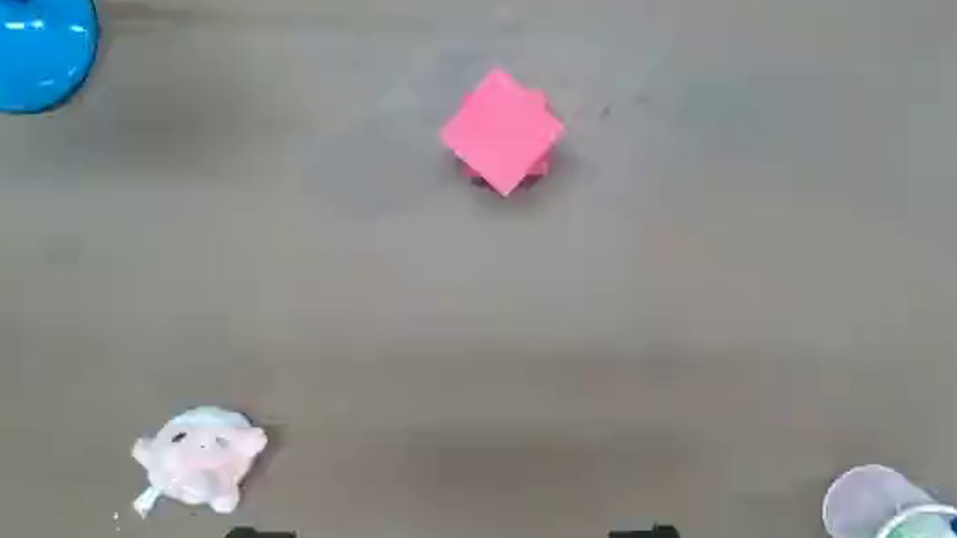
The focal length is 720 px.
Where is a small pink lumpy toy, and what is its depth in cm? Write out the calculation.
Position in the image: (198, 459)
Edges: (137, 463), (257, 458)
Size in pixels = √((257 - 137)² + (463 - 458)²) = 120 px
True size ≈ 9.7 cm
Distance = focal length · true size / size in pixels = 720 · 9.7 / 120 = 58.2 cm
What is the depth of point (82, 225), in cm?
59.8
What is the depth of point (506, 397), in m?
0.62
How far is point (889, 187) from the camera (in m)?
0.59
